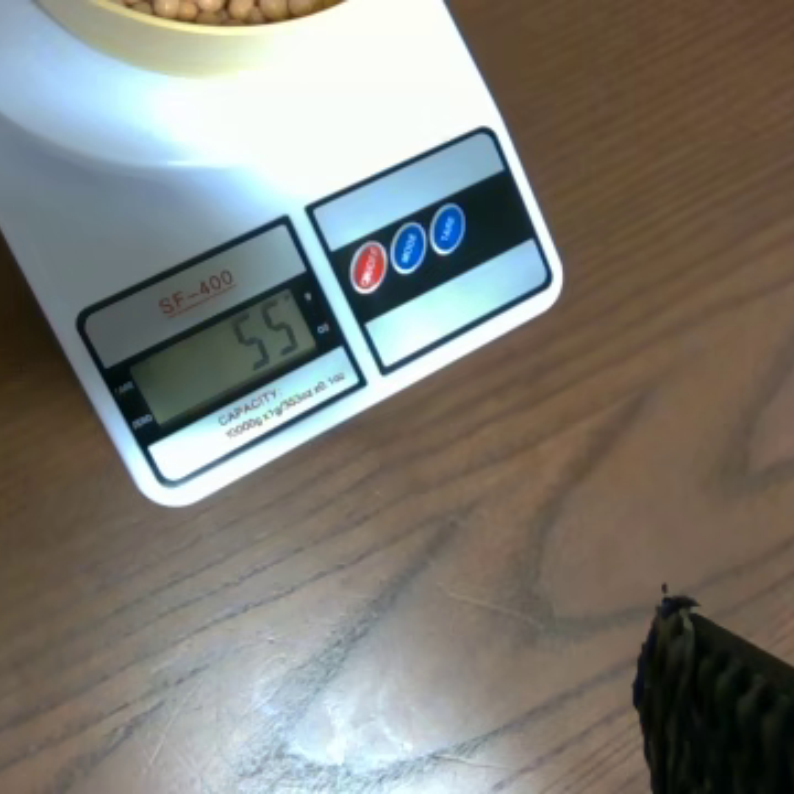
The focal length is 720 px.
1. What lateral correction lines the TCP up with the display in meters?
Left by 0.023 m.
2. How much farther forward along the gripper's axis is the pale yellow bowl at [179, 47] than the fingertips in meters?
0.101 m.
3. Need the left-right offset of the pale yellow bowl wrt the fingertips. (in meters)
Left by 0.029 m.
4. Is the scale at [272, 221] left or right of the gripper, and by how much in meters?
Left by 0.012 m.
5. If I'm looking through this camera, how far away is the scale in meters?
0.208 m.
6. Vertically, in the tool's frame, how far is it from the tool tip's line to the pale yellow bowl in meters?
Up by 0.072 m.
